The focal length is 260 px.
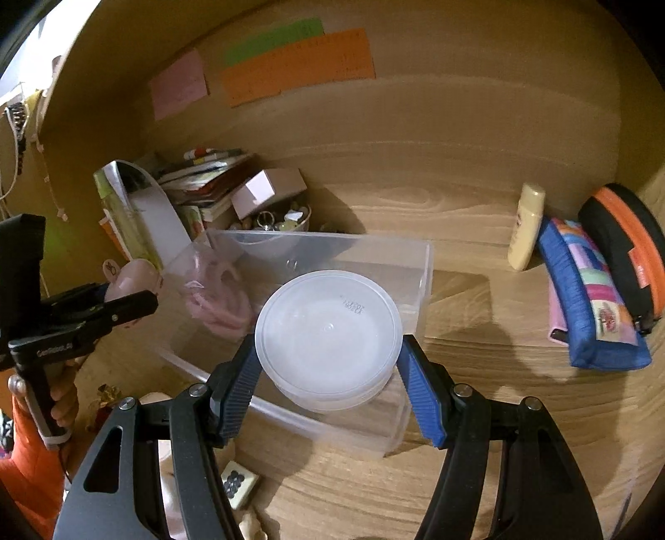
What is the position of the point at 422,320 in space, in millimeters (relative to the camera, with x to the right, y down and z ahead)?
(57, 26, 147)

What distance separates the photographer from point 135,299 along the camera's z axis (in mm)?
149

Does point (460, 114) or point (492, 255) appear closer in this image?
point (460, 114)

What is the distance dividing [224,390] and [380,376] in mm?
59

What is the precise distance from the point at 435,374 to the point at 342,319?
0.154 ft

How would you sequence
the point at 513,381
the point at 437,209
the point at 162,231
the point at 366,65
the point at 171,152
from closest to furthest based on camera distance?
1. the point at 513,381
2. the point at 366,65
3. the point at 437,209
4. the point at 162,231
5. the point at 171,152

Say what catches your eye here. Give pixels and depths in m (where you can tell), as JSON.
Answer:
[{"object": "orange-black case", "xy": [631, 245]}, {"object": "round white lidded tub", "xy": [328, 332], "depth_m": 0.108}, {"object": "mahjong tile", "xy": [239, 484], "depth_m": 0.125}, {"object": "cream tube", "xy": [525, 229], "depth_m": 0.209}, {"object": "blue pouch", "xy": [590, 299]}]

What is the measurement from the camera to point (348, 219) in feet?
1.14

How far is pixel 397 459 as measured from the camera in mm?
139

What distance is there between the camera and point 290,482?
0.450ft

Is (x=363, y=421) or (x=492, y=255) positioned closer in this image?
(x=363, y=421)

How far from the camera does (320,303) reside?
116mm

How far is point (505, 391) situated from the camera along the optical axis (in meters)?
0.15

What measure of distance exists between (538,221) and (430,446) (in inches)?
9.11

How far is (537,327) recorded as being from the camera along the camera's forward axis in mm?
185

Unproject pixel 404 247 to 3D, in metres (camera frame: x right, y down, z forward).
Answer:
(0.063, -0.024, 0.205)

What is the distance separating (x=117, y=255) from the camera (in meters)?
0.37

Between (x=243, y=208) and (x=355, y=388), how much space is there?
272 mm
